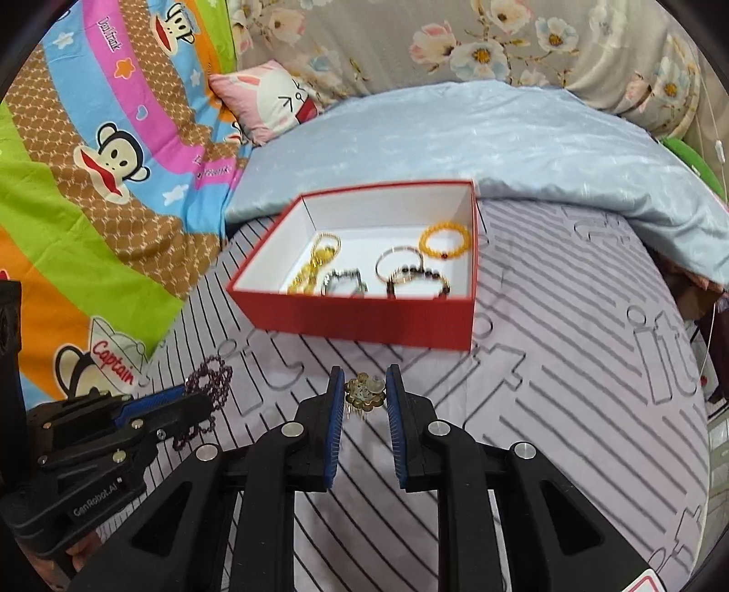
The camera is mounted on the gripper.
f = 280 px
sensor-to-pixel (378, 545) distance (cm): 14.1
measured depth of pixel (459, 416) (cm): 19.0
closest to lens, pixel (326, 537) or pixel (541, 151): pixel (326, 537)
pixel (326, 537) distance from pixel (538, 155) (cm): 56.6
